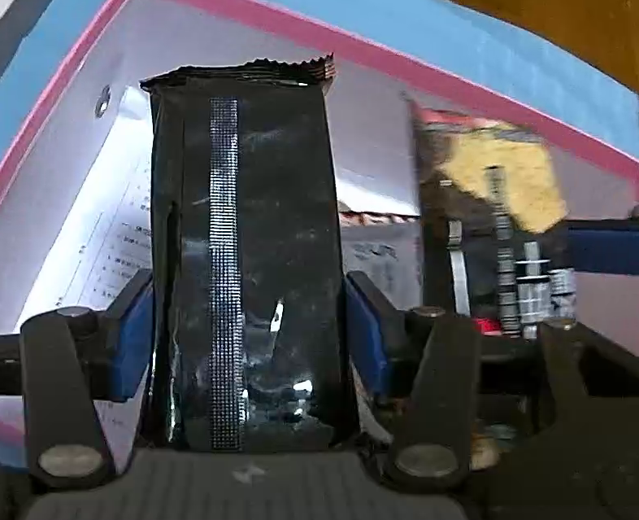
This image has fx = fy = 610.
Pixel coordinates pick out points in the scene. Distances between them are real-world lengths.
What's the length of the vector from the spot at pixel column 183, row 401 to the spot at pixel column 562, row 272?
Roughly 127mm.
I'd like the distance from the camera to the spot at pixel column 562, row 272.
Roughly 190mm.
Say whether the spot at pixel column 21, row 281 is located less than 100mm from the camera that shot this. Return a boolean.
False
